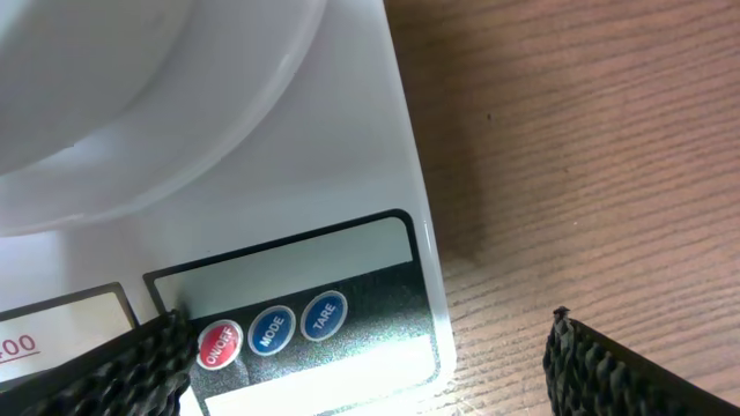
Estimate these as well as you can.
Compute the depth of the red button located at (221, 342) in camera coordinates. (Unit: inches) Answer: 3.9 in
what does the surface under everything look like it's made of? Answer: wood, or a wood-look laminate
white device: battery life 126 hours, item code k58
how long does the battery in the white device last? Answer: 126 hours
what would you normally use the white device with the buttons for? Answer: weighing things
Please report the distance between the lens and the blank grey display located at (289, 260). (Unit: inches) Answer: 3.8 in
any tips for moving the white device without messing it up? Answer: lift it by its base with a steady grip and avoid pressing down on the round top.
